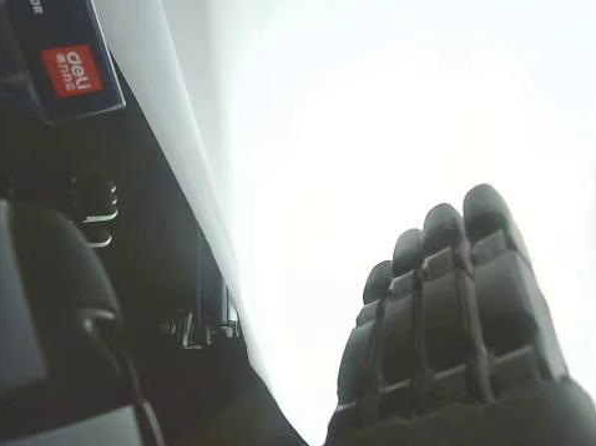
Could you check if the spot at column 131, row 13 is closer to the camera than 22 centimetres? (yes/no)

No.

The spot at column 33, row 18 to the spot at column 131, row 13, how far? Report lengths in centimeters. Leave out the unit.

23.3

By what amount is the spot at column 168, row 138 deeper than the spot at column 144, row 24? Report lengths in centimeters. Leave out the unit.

7.4

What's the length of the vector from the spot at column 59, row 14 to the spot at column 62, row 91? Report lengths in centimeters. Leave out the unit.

3.5

